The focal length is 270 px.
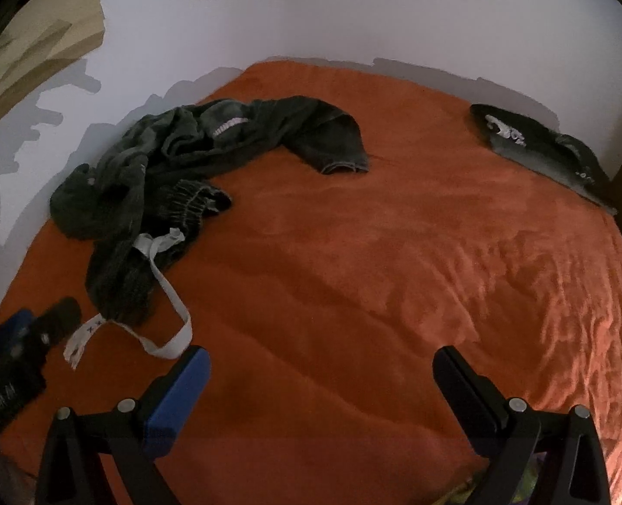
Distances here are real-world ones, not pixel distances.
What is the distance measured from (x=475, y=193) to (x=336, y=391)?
0.431 metres

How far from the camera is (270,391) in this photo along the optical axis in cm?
24.6

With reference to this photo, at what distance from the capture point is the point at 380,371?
0.843 feet

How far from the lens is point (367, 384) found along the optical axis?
9.81 inches

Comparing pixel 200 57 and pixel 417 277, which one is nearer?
pixel 417 277

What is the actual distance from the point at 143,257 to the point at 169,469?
0.880ft

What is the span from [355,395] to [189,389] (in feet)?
0.674

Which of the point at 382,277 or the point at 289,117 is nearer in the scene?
the point at 382,277

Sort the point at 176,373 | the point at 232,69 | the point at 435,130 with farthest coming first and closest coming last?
the point at 232,69, the point at 435,130, the point at 176,373

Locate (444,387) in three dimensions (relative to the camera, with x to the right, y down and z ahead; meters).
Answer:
(0.053, 0.054, 0.088)

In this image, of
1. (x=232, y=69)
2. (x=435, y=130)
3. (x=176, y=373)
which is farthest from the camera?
(x=232, y=69)

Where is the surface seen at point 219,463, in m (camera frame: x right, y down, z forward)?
(-0.096, 0.211, 0.196)

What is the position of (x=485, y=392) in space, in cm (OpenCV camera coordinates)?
(5.7, 4.5, 6.5)

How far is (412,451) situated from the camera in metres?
0.200

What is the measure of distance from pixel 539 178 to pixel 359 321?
0.632 meters

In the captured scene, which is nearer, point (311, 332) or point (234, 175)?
point (311, 332)

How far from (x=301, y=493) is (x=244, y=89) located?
1043 millimetres

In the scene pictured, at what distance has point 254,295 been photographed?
0.315 m

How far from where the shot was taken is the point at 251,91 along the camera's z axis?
2.556 ft

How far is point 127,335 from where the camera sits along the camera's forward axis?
276 mm

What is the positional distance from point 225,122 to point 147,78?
1.406 ft

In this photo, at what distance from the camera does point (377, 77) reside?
805mm

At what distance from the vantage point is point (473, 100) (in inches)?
35.09
